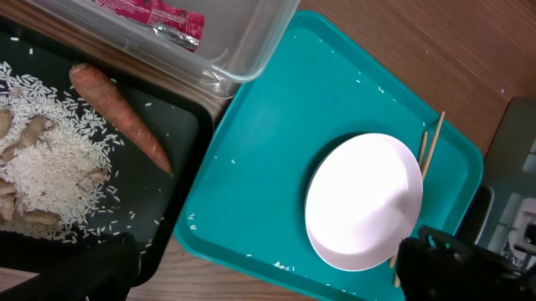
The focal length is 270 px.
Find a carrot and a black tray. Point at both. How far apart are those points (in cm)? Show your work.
Carrot: pixel (95, 88), depth ≈ 23.3 cm
Black tray: pixel (176, 116), depth ≈ 28.0 cm
Gap in the image plane ≈ 5.7 cm
Depth gap = 28.0 - 23.3 = 4.7 cm
Total distance = √(gap in the image plane² + depth gap²) = √(5.7² + 4.7²) = 7.4 cm
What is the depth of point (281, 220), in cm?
33.9
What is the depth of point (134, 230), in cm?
28.2
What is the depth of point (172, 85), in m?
0.276
